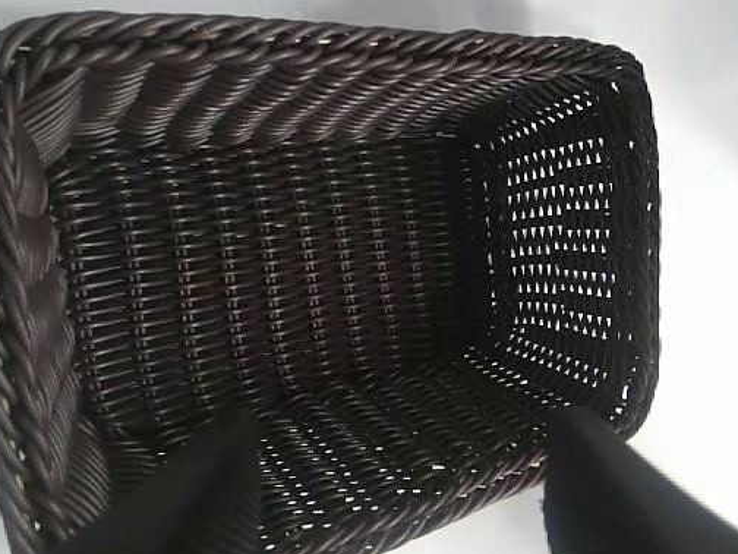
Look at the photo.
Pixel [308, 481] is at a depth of 30 centimeters.
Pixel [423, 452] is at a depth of 33 centimeters.
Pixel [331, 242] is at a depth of 37 centimeters.
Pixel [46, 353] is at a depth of 24 centimeters.
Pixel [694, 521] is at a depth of 8 centimeters.
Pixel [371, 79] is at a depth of 29 centimeters.
